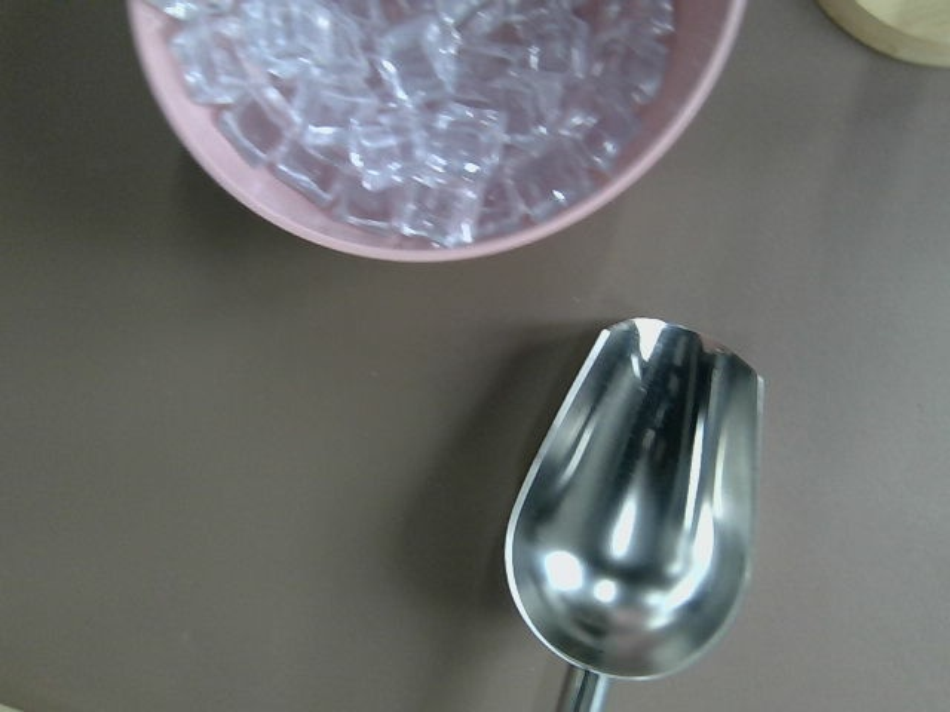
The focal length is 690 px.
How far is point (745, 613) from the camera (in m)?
0.32
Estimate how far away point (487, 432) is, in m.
0.32
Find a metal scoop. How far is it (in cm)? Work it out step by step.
Position in the image: (628, 542)
Edge pixels: (615, 677), (651, 319)
Apparent span = √((651 - 615)² + (677 - 319)²) = 360 px
True span ≈ 15.0 cm
Depth = focal length · true span / apparent span = 690 · 15.0 / 360 = 28.8 cm
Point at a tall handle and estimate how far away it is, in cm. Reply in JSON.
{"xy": [585, 689], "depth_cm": 28.1}
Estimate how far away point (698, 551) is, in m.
0.30
